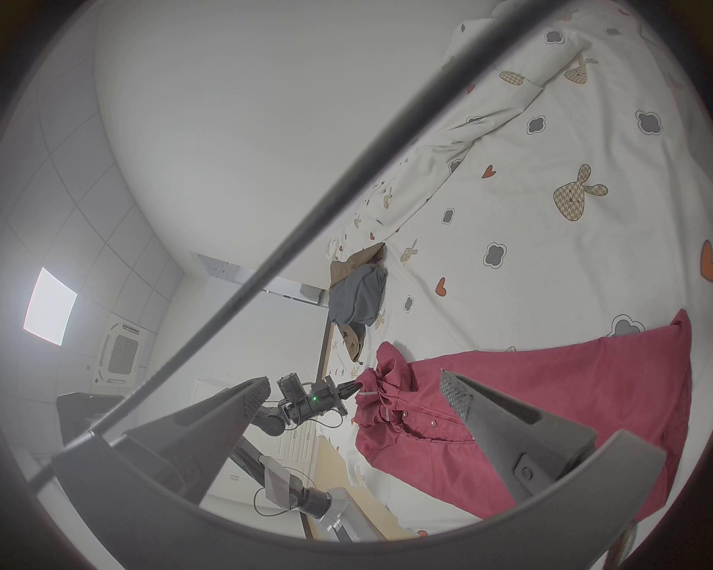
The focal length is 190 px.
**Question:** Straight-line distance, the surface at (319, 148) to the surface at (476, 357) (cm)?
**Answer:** 118.0 centimetres

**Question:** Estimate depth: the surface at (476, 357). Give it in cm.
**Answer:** 24.0 centimetres

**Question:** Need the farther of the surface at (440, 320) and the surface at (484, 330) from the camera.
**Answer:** the surface at (440, 320)

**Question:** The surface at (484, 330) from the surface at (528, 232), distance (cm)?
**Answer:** 16.6 centimetres

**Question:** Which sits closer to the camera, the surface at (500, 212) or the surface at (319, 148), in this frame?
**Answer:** the surface at (500, 212)

